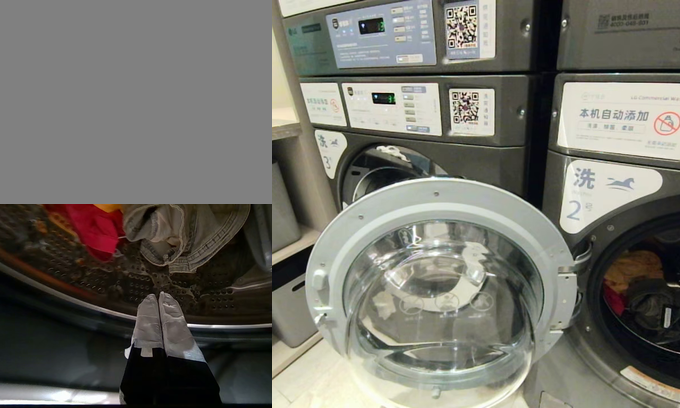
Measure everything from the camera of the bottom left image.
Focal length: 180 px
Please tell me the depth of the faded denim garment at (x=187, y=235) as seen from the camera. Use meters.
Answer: about 0.300 metres
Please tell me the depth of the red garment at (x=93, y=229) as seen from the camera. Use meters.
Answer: about 0.341 metres
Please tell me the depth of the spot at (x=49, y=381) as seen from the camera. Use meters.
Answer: about 0.194 metres
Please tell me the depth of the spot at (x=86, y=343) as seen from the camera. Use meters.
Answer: about 0.224 metres
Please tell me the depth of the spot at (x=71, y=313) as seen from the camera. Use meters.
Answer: about 0.223 metres
